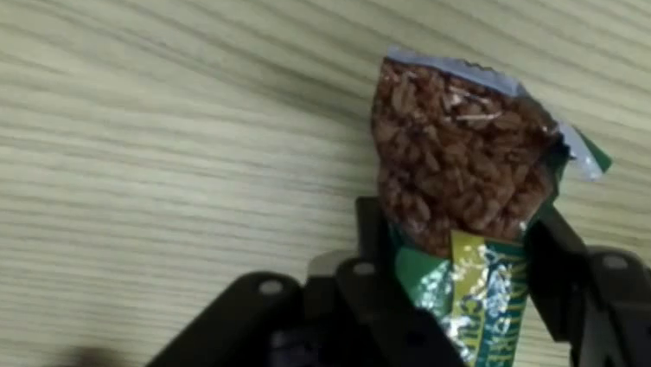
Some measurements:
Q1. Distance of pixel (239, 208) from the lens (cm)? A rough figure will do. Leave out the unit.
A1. 21

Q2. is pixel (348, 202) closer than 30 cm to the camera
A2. yep

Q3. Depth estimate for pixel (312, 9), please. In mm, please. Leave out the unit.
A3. 183

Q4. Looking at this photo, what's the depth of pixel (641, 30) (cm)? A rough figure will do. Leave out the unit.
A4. 19

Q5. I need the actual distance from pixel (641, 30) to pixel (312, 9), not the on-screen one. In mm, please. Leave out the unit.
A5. 102

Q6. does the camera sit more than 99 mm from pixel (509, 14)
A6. yep

